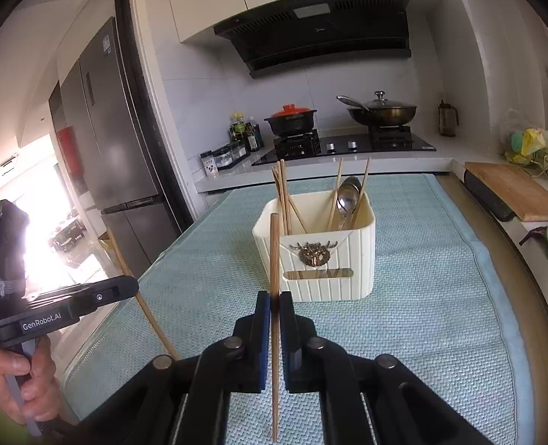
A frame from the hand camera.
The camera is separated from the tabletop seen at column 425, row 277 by 30.8 cm.
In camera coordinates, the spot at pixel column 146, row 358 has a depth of 28.6 cm.
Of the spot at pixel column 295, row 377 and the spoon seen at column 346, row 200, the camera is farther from the spoon seen at column 346, row 200.
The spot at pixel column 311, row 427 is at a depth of 16.7 cm.
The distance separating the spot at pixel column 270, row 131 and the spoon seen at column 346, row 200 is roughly 111.8 cm.
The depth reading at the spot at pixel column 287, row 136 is 101.7 cm.
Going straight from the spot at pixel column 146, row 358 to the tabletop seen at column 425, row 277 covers 48.0 cm.
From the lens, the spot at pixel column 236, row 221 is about 65.0 cm away.
